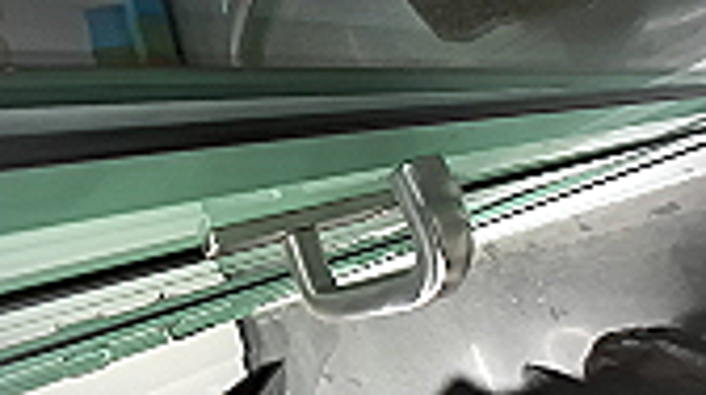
Say whether point (561, 355) is located less than 87 cm from the camera that shot this. Reply YES or NO.

NO

Looking at this photo, would you say point (384, 136) is nearer to the camera than point (27, 170)? Reply YES or NO.

NO

Is point (481, 363) less than 80 cm from the camera? Reply YES or NO.

NO

From the camera's point of view, is point (510, 266) or point (603, 115) farther away?

point (510, 266)

Say the depth of point (569, 317). (Unit: centimetres) Just the number.

119.7

Not the pixel distance, the real one: how far is point (569, 317) from point (510, 266) (centimetres)? Just the number.

23.8

